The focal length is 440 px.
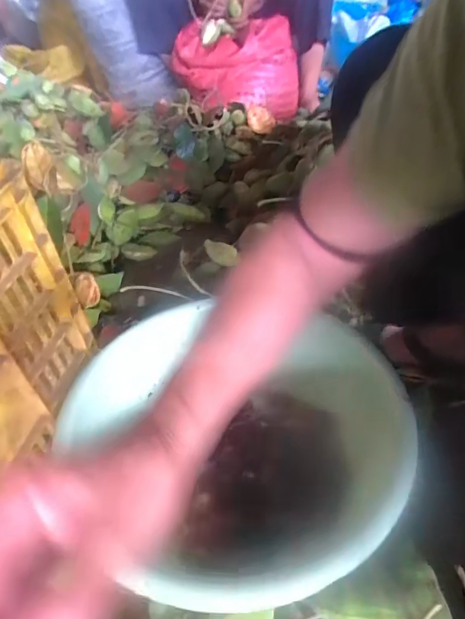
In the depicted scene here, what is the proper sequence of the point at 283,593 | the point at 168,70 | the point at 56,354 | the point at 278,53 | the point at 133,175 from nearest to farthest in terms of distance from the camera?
the point at 283,593
the point at 56,354
the point at 133,175
the point at 278,53
the point at 168,70

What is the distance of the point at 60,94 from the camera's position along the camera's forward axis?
0.946 metres

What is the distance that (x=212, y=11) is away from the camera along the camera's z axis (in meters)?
1.251

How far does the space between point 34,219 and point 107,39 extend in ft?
3.857

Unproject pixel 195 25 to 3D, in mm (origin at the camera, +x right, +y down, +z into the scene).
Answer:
(-111, -853, 1316)

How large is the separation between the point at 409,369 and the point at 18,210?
0.514 metres

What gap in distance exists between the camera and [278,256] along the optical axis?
1.133ft

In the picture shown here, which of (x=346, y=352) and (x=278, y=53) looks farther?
(x=278, y=53)

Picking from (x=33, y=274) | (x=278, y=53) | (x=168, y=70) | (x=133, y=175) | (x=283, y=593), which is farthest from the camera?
(x=168, y=70)

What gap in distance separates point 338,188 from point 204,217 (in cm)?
72.4

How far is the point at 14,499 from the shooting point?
0.585 ft

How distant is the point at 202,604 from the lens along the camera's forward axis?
0.339 metres

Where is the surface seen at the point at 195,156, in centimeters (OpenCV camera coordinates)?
(-8.0, -32.8, 93.8)

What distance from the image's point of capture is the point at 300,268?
1.122 ft

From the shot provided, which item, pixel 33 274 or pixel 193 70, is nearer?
pixel 33 274

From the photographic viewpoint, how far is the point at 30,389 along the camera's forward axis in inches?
19.01

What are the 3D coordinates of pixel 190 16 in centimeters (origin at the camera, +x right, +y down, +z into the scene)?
(-13.0, -90.5, 135.3)

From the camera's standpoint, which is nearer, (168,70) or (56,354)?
(56,354)

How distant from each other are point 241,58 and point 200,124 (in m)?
0.477

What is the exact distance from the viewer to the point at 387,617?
12.82 inches

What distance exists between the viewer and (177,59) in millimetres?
1339

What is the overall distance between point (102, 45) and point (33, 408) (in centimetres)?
130.6

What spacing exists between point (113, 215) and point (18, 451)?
0.520 meters
